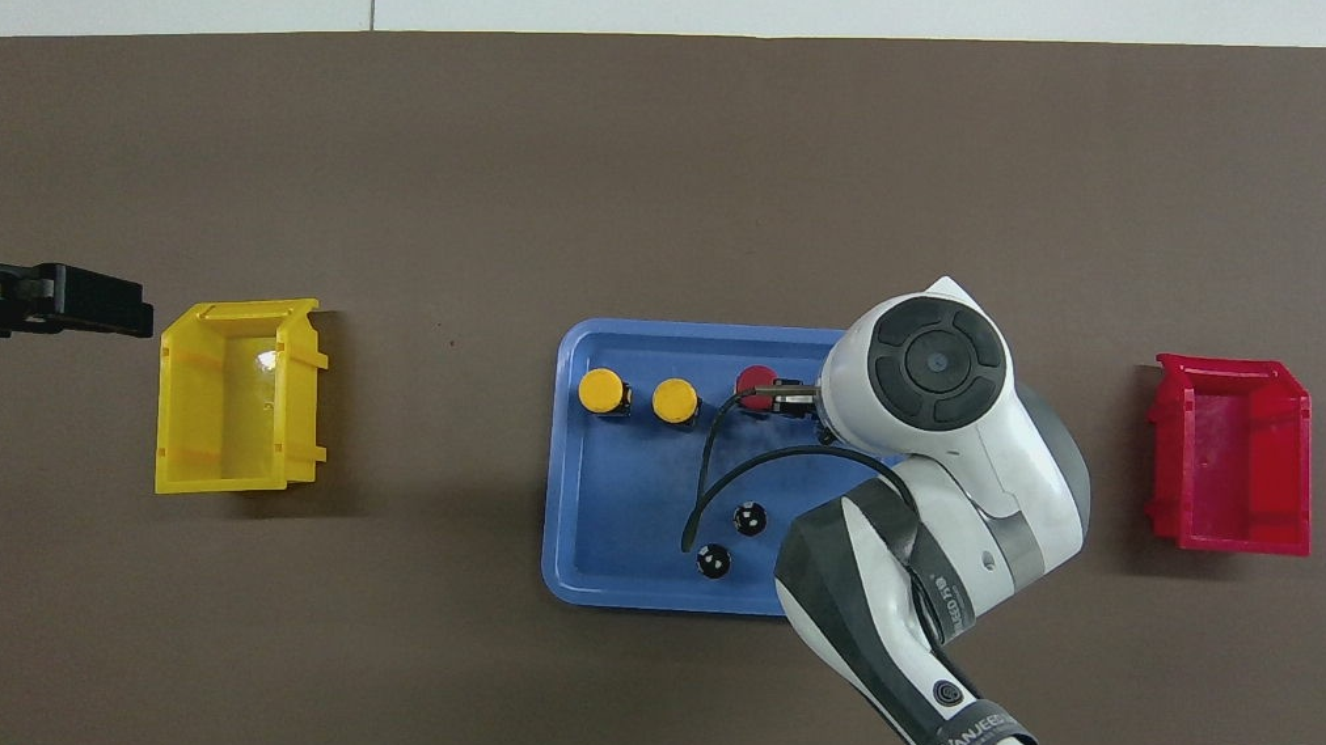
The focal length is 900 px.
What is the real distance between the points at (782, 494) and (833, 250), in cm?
24.4
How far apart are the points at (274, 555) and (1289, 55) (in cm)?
110.0
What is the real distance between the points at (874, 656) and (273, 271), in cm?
72.6
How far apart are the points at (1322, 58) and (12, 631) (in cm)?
137.8
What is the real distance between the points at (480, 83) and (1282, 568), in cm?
90.0
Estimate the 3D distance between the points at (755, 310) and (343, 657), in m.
0.501
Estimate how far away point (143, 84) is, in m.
0.890
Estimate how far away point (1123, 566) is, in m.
0.839
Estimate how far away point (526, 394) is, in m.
0.859
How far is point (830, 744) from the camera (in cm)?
81.8
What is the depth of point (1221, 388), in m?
0.844
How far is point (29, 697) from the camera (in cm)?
82.5
